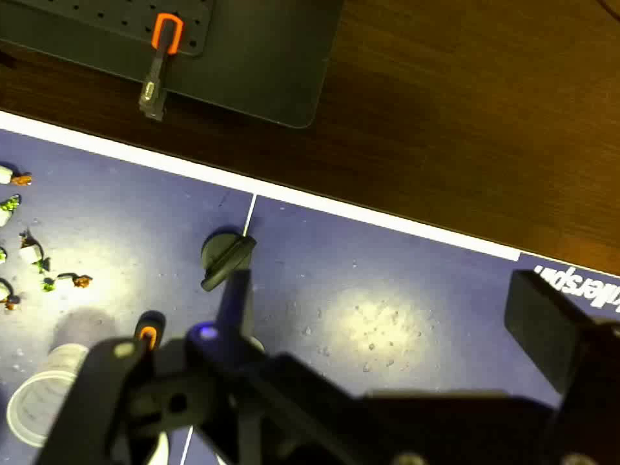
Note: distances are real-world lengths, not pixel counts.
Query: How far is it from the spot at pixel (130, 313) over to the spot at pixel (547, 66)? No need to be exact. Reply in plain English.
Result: Approximately 1519 mm.
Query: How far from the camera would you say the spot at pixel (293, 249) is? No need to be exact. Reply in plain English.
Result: 700 mm or so.
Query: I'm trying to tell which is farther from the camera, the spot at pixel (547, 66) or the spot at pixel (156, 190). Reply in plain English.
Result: It would be the spot at pixel (547, 66).
